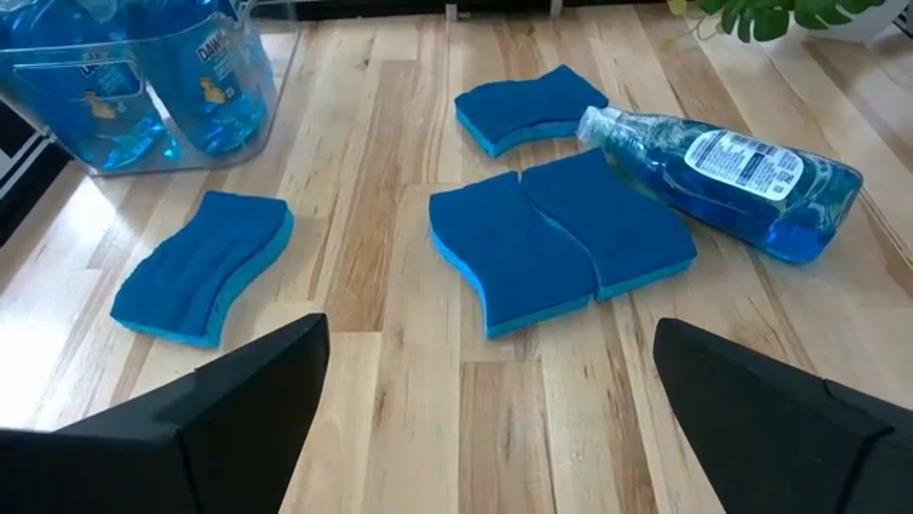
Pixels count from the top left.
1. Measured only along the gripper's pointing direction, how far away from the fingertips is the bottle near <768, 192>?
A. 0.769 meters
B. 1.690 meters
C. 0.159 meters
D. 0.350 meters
C
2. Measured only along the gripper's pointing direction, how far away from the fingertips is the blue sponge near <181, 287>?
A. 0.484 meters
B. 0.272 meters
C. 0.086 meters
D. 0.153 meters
D
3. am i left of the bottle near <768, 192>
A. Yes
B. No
A
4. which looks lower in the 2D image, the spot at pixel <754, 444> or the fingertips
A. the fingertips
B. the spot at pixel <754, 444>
B
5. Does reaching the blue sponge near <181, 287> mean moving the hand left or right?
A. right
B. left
B
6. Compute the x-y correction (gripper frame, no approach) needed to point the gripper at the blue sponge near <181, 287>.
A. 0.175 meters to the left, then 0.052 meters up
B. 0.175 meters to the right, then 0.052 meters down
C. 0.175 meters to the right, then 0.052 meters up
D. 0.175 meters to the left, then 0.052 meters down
D
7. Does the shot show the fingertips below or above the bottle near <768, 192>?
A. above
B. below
B
